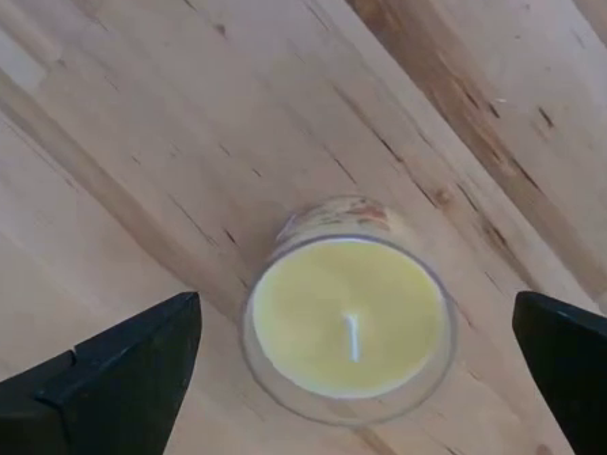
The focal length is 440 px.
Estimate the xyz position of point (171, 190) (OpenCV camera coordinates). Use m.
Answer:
(-0.042, -0.012, 0.143)

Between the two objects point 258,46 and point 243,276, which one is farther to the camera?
point 243,276

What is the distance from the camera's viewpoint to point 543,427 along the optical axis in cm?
15.4

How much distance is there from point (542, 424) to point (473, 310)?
0.178 feet

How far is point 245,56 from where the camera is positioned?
0.422ft

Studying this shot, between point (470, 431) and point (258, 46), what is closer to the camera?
point (258, 46)

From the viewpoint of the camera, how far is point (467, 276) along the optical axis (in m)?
0.140

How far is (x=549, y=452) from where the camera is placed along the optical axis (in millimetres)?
157

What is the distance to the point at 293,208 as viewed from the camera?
5.51 inches

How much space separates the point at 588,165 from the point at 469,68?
0.152ft

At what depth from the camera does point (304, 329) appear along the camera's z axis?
109 millimetres

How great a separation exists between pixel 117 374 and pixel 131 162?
0.286ft

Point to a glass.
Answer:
[351, 329]

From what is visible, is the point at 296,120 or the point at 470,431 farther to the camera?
the point at 470,431

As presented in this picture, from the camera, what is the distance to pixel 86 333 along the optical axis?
0.534 ft

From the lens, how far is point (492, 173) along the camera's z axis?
130 millimetres

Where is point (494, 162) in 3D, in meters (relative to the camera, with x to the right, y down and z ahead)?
(0.057, -0.020, 0.129)

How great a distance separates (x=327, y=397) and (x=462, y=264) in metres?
0.060
